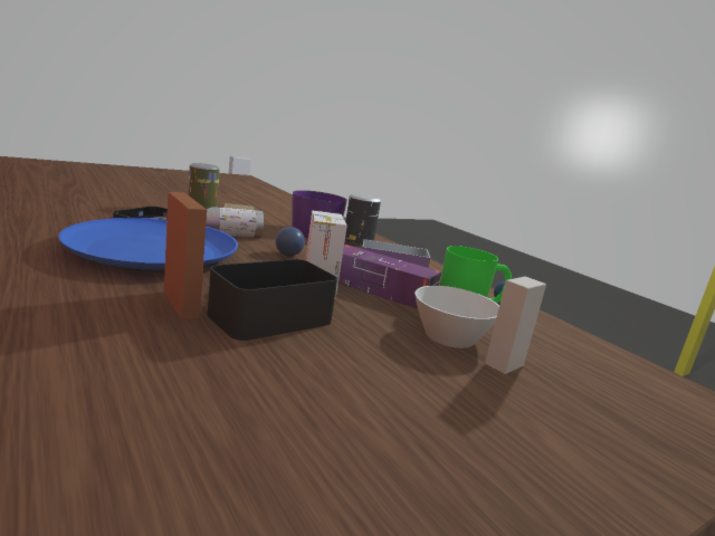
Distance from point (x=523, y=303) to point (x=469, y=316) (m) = 0.146
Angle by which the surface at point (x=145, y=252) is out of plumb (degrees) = 90
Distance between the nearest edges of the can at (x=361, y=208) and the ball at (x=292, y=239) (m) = 0.175
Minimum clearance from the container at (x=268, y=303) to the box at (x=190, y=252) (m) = 0.012
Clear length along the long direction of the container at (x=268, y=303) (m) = 0.146
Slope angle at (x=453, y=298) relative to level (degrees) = 67
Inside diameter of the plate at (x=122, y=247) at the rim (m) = 0.272
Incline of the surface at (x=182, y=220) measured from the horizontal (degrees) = 90
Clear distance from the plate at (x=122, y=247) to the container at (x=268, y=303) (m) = 0.118
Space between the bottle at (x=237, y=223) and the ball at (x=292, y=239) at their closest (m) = 0.073
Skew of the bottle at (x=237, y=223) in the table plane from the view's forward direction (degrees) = 67
